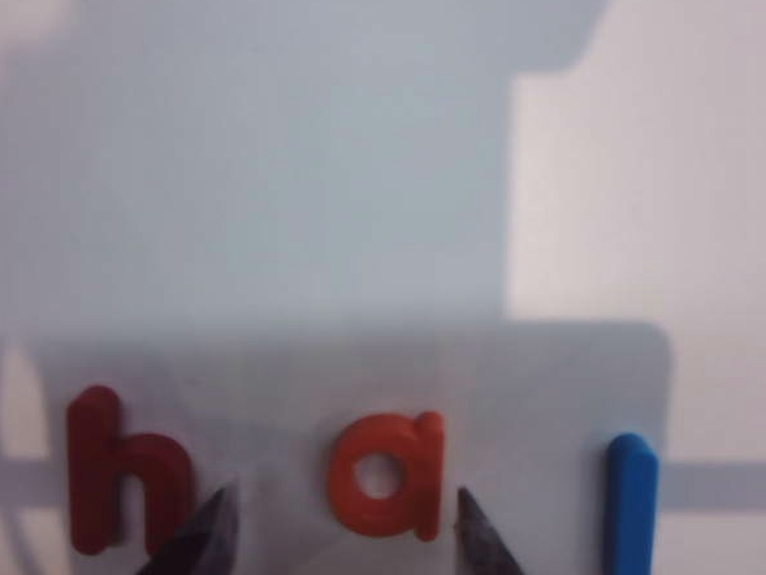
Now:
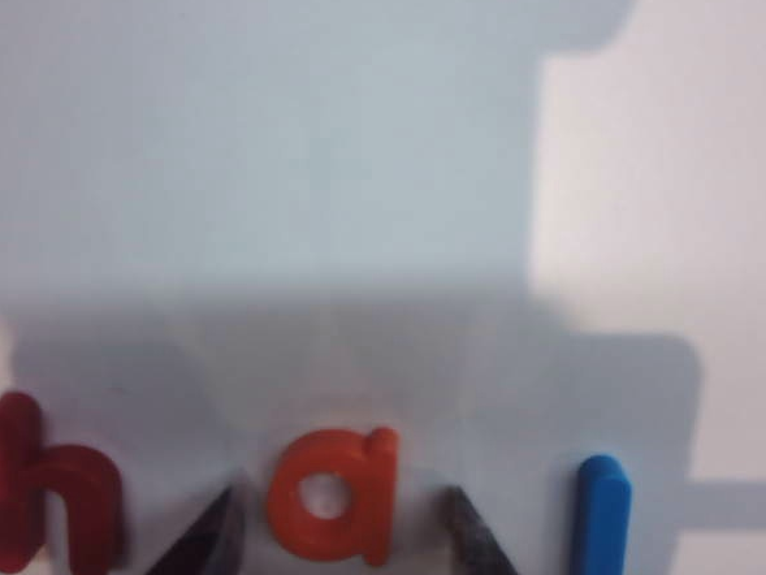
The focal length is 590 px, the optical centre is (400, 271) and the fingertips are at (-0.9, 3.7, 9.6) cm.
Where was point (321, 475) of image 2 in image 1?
[374, 456]
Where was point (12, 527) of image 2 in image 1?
[93, 509]
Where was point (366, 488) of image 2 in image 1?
[415, 467]
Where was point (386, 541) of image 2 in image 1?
[436, 516]
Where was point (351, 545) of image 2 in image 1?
[403, 522]
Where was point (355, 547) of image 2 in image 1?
[406, 523]
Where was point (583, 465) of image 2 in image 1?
[612, 444]
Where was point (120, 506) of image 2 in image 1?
[191, 488]
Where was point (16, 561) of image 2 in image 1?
[97, 541]
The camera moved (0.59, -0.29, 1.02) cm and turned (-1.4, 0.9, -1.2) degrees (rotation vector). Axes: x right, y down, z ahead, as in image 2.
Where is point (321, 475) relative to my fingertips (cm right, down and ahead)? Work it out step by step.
In image 1: (374, 456)
Lens distortion: small
Without the rotation = (374, 456) rotated by (1.4, -0.9, 1.2) degrees = (361, 440)
Disparity in x = 361 - 321 = 40 px
Pixels from centre = 361 - 400 = -39 px
Depth = (focal length × move right - pixels from centre × move ahead) / disparity = (590 × 0.59 - (-39) × 1.02) / 40 = (348.1 - (-39.78)) / 40 = 387.88 / 40 = 9.7 cm
Right of the camera = (x - centre x) × depth / focal length = (321 - 400) × 9.7 / 590 = -1.3 cm
Down from the camera = (y - centre y) × depth / focal length = (475 - 271) × 9.7 / 590 = 3.4 cm
From the fingertips = (right, down, depth) - fingertips = (-1.3, 3.4, 9.7) - (-0.9, 3.7, 9.6) = (-0.4, -0.3, 0.1) cm
Between the fingers? yes
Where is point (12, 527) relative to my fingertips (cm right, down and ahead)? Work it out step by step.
In image 1: (93, 509)
Lens distortion: small
Without the rotation = (93, 509) rotated by (1.4, -0.9, 1.2) degrees = (79, 488)
Disparity in x = 79 - 12 = 67 px
Pixels from centre = 79 - 400 = -321 px
Depth = (focal length × move right - pixels from centre × move ahead) / disparity = (590 × 0.59 - (-321) × 1.02) / 67 = (348.1 - (-327.42)) / 67 = 675.52 / 67 = 10.1 cm
Right of the camera = (x - centre x) × depth / focal length = (12 - 400) × 10.1 / 590 = -6.6 cm
Down from the camera = (y - centre y) × depth / focal length = (527 - 271) × 10.1 / 590 = 4.4 cm
From the fingertips = (right, down, depth) - fingertips = (-6.6, 4.4, 10.1) - (-0.9, 3.7, 9.6) = (-5.7, 0.7, 0.5) cm
Between the fingers? no
